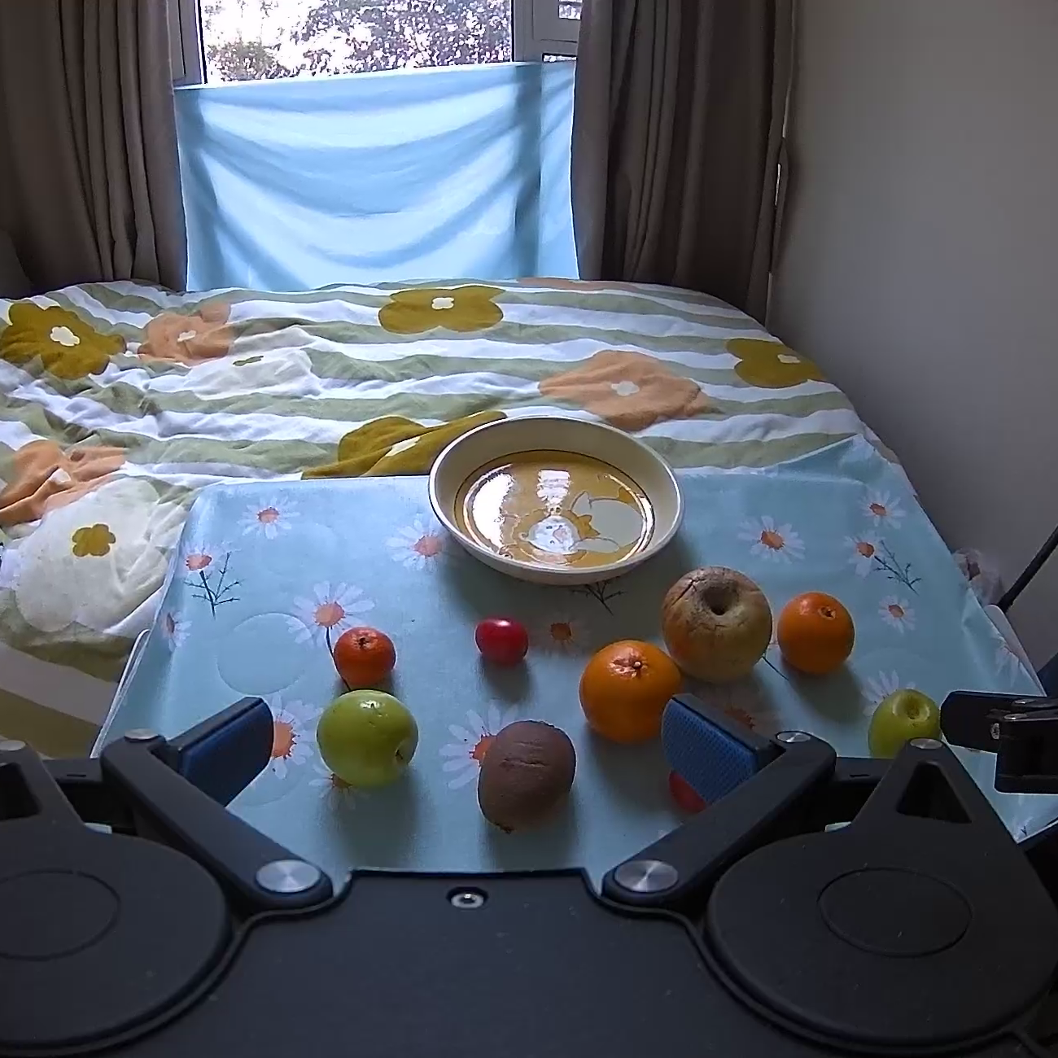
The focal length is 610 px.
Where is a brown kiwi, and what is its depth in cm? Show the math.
Location: (526, 774)
Edges: (479, 770), (572, 783)
Size in pixels = √((572 − 479)² + (783 − 770)²) = 94 px
True size ≈ 4.9 cm
Distance = focal length × true size ÷ size in pixels = 610 × 4.9 ÷ 94 = 31.8 cm
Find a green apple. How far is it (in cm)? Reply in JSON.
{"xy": [368, 737], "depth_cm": 30.3}
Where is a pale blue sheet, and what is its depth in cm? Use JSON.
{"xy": [380, 172], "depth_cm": 139.2}
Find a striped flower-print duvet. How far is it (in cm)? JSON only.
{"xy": [315, 375], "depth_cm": 104.9}
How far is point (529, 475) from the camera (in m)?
0.52
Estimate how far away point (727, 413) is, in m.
0.93
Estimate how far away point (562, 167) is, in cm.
140.6
